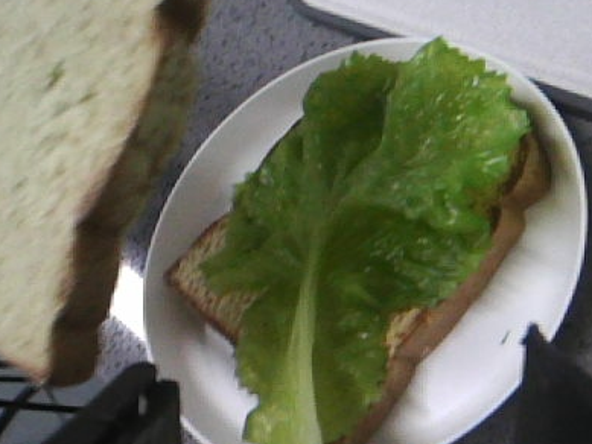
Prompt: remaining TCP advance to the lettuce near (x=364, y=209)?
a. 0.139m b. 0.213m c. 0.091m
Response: a

